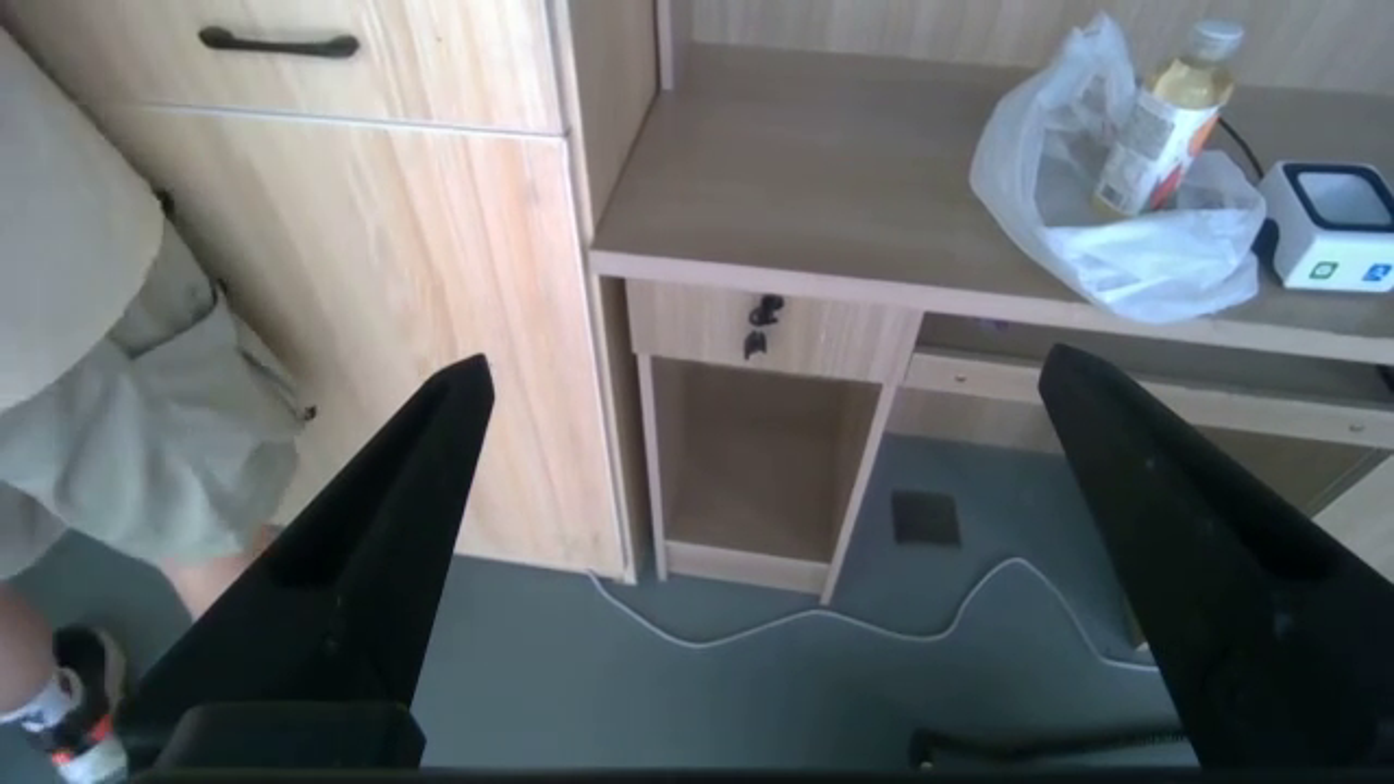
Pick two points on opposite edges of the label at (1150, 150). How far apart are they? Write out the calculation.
Actual size ~ 7.0 cm
Edges: (1119, 135), (1187, 169)
Size in the image = sqrt((1187 - 1119)**2 + (169 - 135)**2) = 76 px
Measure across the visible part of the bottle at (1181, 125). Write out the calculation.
Actual size ~ 7.1 cm
Edges: (1137, 102), (1206, 139)
Size in the image = sqrt((1206 - 1137)**2 + (139 - 102)**2) = 78 px
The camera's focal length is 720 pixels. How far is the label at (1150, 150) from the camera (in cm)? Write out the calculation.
Depth = focal length * actual size / size in the image = 720 * 7.0 / 76 = 66.3 cm
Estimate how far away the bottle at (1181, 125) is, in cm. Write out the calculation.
Depth = focal length * actual size / size in the image = 720 * 7.1 / 78 = 65.5 cm
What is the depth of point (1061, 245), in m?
0.58
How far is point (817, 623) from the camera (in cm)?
111.8
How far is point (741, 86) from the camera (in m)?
0.86
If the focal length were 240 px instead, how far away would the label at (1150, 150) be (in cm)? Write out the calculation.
Depth = focal length * actual size / size in the image = 240 * 7.0 / 76 = 22.1 cm
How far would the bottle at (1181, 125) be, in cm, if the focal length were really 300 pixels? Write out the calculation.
Depth = focal length * actual size / size in the image = 300 * 7.1 / 78 = 27.3 cm
